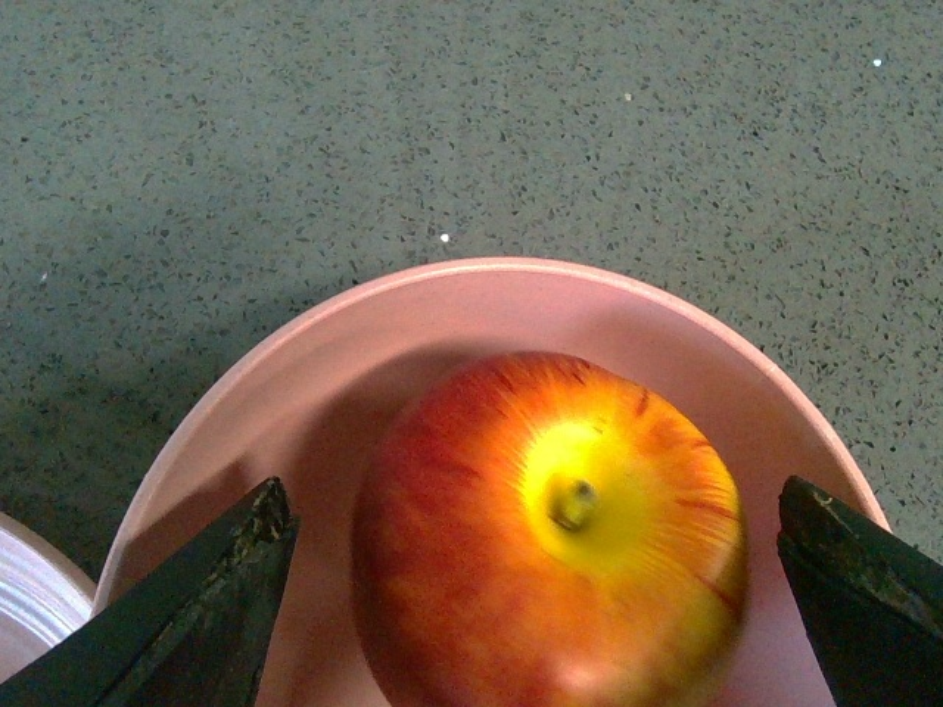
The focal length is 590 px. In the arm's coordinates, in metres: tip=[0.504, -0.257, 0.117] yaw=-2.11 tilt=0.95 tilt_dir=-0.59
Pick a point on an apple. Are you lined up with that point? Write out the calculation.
Apple: at (553, 532)
Spot straight below the gripper: (522, 485)
Gap right in the picture ≈ 0.002 m
Gap up in the picture ≈ -0.009 m
Picture right, in the arm's axes = (cos(yaw), sin(yaw)) = (cos(-2.11), sin(-2.11)) = (-0.513, -0.858)
Picture up, in the arm's axes = (-sin(yaw), cos(yaw)) = (0.858, -0.513)
Move = gap right × picture right + gap up × picture up = 0.002 × (-0.513, -0.858) + (-0.009) × (0.858, -0.513) = (-0.009, 0.003) m
Target = tip + move = (0.504, -0.257) + (-0.009, 0.003) = (0.495, -0.254) m
Distance to move = √((-0.009)² + 0.003²) = 0.009 m
Lined up (within 0.02 m)? 0.009 < 0.02, so yes
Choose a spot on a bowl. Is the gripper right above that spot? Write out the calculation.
Bowl: at (370, 346)
Spot straight below the gripper: (522, 485)
Gap right in the picture ≈ -0.029 m
Gap up in the picture ≈ 0.029 m
Picture right, in the arm's axes = (cos(yaw), sin(yaw)) = (cos(-2.11), sin(-2.11)) = (-0.513, -0.858)
Picture up, in the arm's axes = (-sin(yaw), cos(yaw)) = (0.858, -0.513)
Move = gap right × picture right + gap up × picture up = -0.029 × (-0.513, -0.858) + 0.029 × (0.858, -0.513) = (0.040, 0.010) m
Target = tip + move = (0.504, -0.257) + (0.040, 0.010) = (0.544, -0.247) m
Distance to move = √(0.040² + 0.010²) = 0.041 m
Lined up (within 0.02 m)? 0.041 ≥ 0.02, so no
